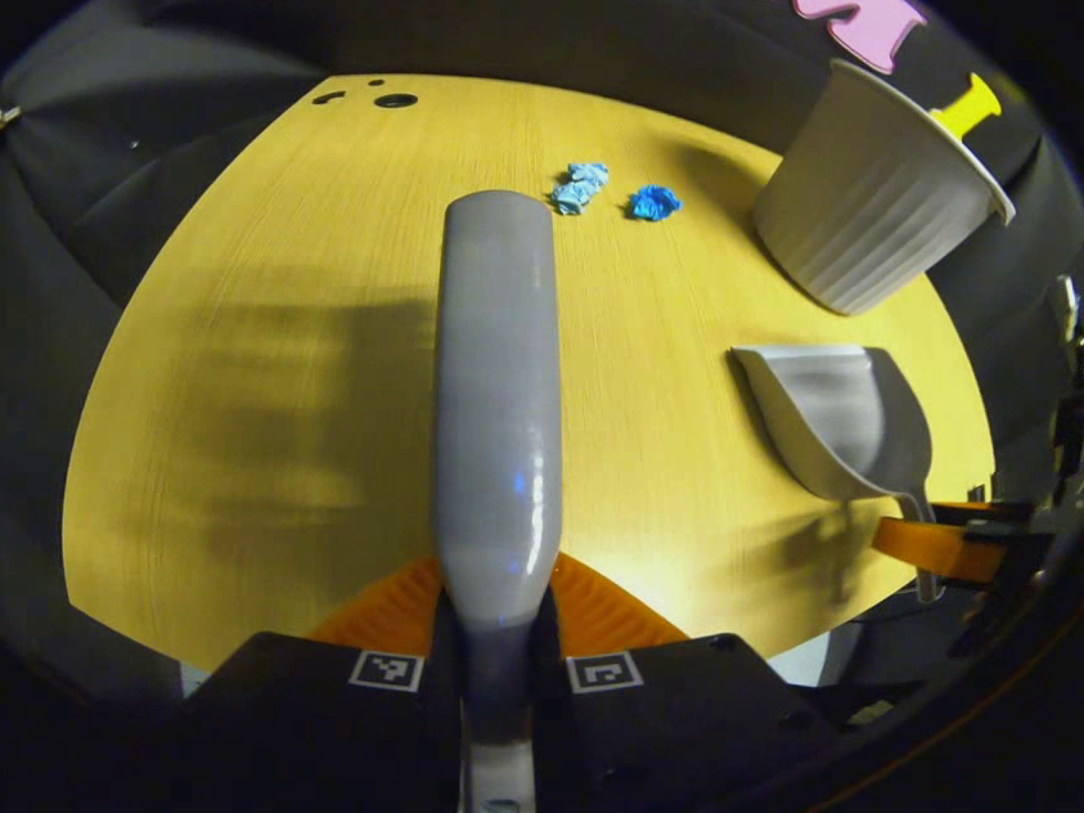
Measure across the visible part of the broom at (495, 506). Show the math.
Real size: about 3.3 cm
Opposite edges: (432, 506), (561, 506)
Apparent size = 561 - 432 = 129 px
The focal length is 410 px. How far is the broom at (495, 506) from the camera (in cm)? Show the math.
Distance from the camera = focal length * real size / apparent size = 410 * 3.3 / 129 = 10.5 cm
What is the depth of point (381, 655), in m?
0.064
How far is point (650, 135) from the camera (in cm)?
43.8
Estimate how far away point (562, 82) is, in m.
0.462
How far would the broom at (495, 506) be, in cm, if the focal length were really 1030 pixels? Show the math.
Distance from the camera = focal length * real size / apparent size = 1030 * 3.3 / 129 = 26.3 cm
